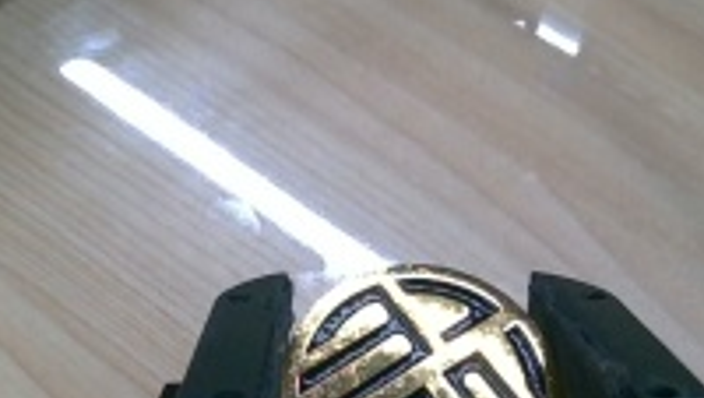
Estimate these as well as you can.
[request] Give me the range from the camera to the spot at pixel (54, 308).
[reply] The depth is 16.0 cm.
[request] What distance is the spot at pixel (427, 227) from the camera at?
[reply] Its depth is about 17.6 cm.
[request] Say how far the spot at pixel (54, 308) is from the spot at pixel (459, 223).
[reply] That's roughly 9.1 cm.
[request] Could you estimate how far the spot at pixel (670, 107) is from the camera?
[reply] 19.9 cm, roughly.
